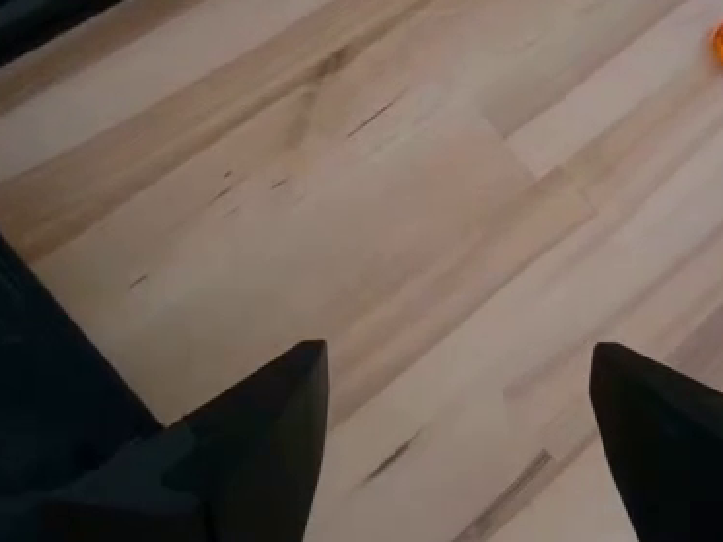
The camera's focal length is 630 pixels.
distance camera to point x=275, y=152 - 24.7 cm
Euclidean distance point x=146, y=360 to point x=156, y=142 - 8.0 cm
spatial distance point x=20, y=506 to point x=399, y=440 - 20.8 cm
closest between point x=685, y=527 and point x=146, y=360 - Point x=685, y=527
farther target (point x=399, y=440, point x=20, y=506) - Point x=399, y=440
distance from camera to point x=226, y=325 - 23.4 cm
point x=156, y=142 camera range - 24.1 cm
